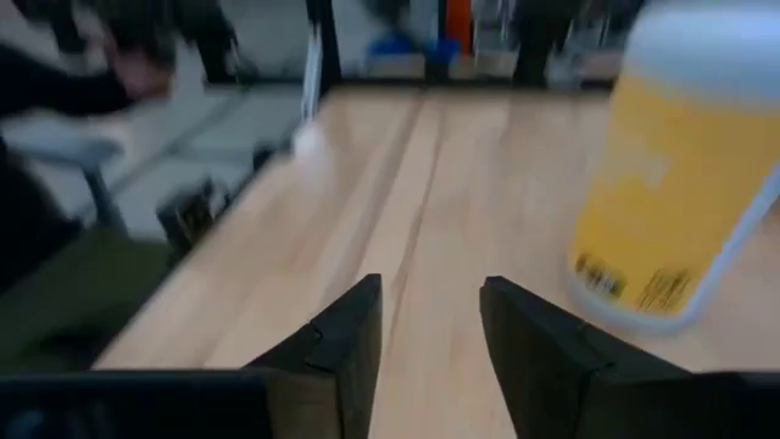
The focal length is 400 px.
### What's the spacing between the jaw tips and the tall yellow wipes canister located at (684,193) (mm)?
about 208 mm

